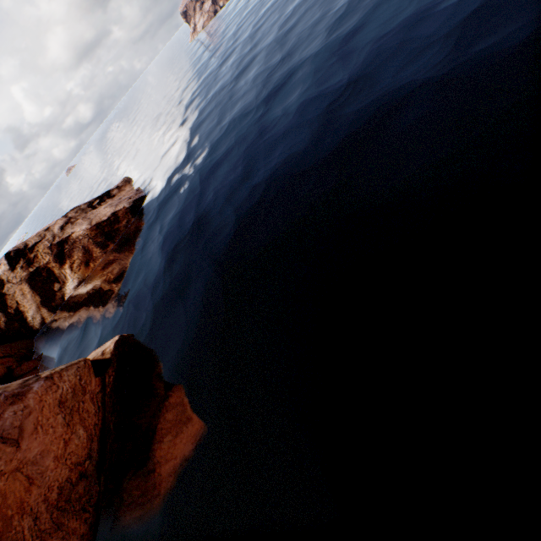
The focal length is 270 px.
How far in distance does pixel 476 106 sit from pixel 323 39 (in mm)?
26021

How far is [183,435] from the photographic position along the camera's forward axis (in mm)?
15516

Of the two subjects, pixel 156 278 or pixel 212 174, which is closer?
pixel 156 278

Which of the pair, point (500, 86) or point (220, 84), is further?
point (220, 84)

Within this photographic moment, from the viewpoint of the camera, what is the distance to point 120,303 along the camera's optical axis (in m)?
30.2

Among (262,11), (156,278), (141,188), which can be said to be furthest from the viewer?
(262,11)

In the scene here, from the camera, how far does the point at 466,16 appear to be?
1842 centimetres

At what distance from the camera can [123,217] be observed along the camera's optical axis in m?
43.1

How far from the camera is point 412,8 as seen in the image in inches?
917

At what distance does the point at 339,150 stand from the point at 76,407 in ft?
79.5

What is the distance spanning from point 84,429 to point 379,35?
38.2 m

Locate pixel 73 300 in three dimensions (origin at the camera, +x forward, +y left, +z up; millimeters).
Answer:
(42062, 30692, -4666)

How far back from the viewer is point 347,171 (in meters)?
18.1

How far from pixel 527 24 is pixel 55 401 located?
3408cm

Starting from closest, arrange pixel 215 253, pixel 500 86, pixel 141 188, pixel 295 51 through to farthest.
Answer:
pixel 500 86 < pixel 215 253 < pixel 295 51 < pixel 141 188

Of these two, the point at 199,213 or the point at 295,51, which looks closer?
the point at 199,213

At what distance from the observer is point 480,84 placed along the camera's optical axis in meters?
14.9

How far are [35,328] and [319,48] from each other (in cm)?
5829

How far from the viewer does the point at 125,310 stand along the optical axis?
2847 cm

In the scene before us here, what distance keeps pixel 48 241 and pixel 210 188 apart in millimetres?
30718

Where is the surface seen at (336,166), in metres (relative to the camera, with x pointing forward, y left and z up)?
(19.00, -4.66, 7.27)

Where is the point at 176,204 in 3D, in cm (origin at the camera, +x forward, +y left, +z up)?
(3509, 1223, 861)

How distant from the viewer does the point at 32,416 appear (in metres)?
14.7
